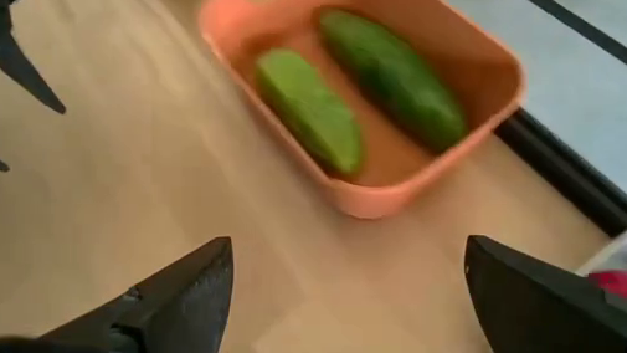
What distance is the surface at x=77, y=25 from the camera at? Roughly 40.5 centimeters.
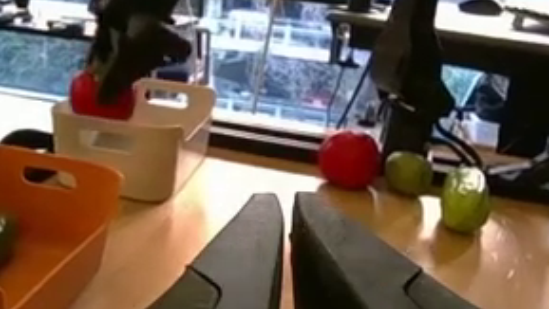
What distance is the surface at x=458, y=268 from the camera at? Roughly 55.5 centimeters.
